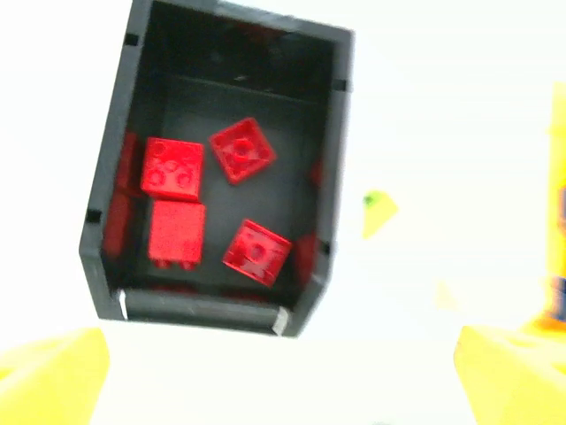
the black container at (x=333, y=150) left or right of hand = right
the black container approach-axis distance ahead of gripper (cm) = 11.2
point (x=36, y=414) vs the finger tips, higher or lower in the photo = lower
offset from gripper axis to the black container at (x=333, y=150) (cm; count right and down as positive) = [2.9, -2.1]
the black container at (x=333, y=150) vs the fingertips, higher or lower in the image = higher
